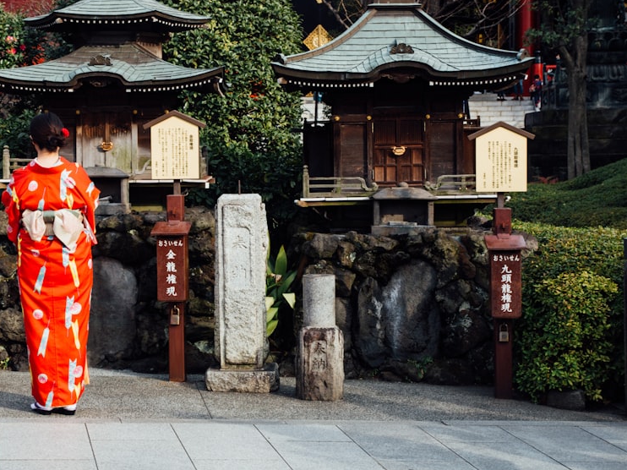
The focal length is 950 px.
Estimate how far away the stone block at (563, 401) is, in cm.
825.0
